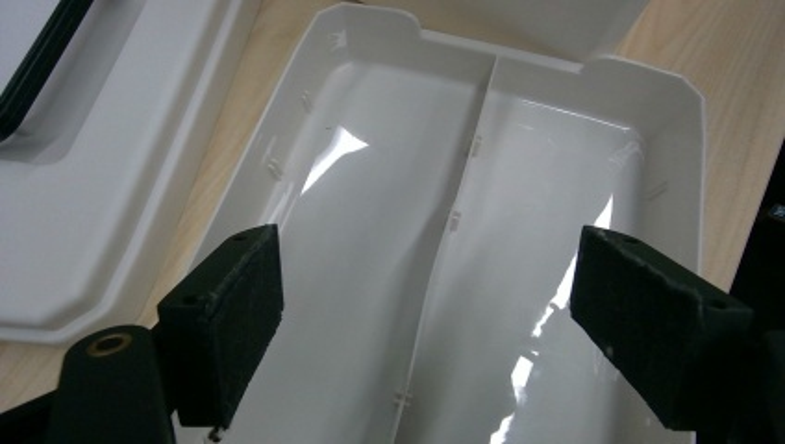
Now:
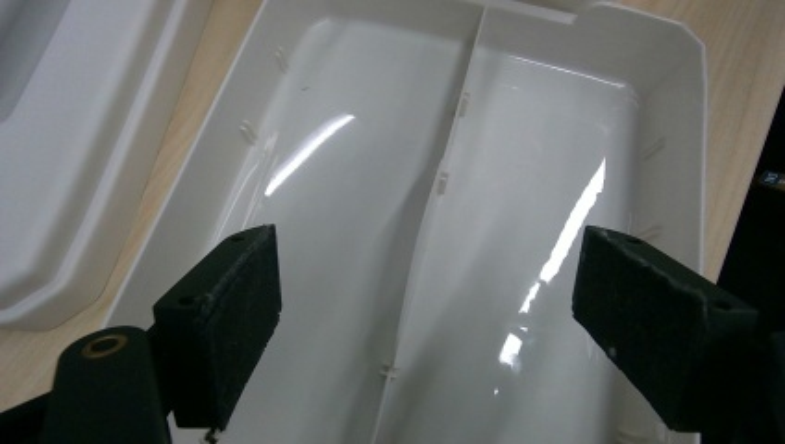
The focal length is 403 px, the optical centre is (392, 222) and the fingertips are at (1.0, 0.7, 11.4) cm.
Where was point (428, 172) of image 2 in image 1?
[442, 209]
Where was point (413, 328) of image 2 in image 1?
[427, 355]
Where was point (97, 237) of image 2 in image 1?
[138, 265]
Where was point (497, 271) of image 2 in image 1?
[508, 298]
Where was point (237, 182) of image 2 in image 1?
[265, 215]
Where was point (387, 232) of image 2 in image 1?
[403, 264]
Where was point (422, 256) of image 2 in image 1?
[436, 286]
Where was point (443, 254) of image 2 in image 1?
[456, 287]
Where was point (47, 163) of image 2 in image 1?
[98, 196]
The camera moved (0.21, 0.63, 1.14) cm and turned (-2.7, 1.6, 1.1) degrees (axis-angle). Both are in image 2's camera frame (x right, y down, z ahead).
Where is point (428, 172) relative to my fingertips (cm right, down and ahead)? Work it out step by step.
Same point in image 1: (442, 209)
Lens distortion: small
Corrected for the turn = (442, 209) rotated by (2.7, -1.6, -1.1) degrees = (430, 189)
Parallax in y = 189 - 172 = 17 px
Pixels from centre = 189 - 222 = -33 px
Depth = (focal length * move down - pixels from centre * move ahead) / parallax = (403 * 0.63 - (-33) * 1.14) / 17 = (253.89 - (-37.62)) / 17 = 291.51 / 17 = 17.1 cm
Right of the camera = (x - centre x) * depth / focal length = (428 - 392) * 17.1 / 403 = 1.5 cm
Down from the camera = (y - centre y) * depth / focal length = (172 - 222) * 17.1 / 403 = -2.1 cm
Offset = (right, down, depth) - fingertips = (1.5, -2.1, 17.1) - (1.0, 0.7, 11.4) = (0.5, -2.8, 5.7) cm
Would closing now pinch that exact spot? no
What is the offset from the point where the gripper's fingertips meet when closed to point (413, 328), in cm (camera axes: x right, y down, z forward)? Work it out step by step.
Same point in image 1: (427, 355)
Lens distortion: small
Corrected for the turn = (427, 355) rotated by (2.7, -1.6, -1.1) degrees = (418, 333)
Parallax in x = 418 - 413 = 5 px, too small to triangulate
Depth ~ 15.5 cm
Right of the camera = (x - centre x) * depth / focal length = (413 - 392) * 15.5 / 403 = 0.8 cm
Down from the camera = (y - centre y) * depth / focal length = (328 - 222) * 15.5 / 403 = 4.1 cm
Offset = (right, down, depth) - fingertips = (0.8, 4.1, 15.5) - (1.0, 0.7, 11.4) = (-0.2, 3.4, 4.1) cm
Would closing now pinch that exact spot? no
